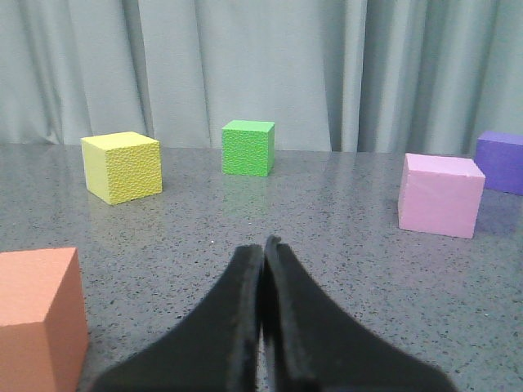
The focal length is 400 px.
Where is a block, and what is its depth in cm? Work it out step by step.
Position in the image: (122, 165)
Opposite edges: (85, 172), (160, 163)
Apparent span = √((160 − 85)² + (172 − 163)²) = 76 px
Real span ≈ 8.2 cm
Depth = focal length × real span ÷ apparent span = 400 × 8.2 ÷ 76 = 43.2 cm
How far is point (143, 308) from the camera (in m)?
0.260
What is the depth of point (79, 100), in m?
0.635
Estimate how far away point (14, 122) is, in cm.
64.7
